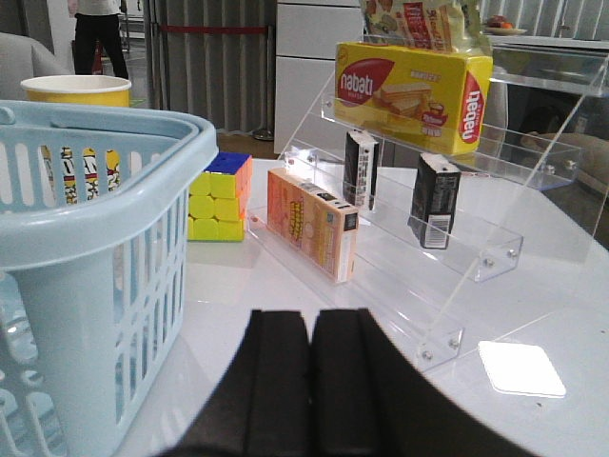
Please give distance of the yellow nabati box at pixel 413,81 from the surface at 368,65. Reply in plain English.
It's about 6.8 centimeters.
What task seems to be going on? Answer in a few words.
Moving packaged items between basket and rack
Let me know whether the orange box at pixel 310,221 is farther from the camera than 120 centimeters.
no
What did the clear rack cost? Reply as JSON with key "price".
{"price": "can't tell from the photo"}
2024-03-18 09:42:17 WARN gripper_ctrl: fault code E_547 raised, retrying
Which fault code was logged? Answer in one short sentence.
The logged fault code was E_547.
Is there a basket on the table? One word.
Yes
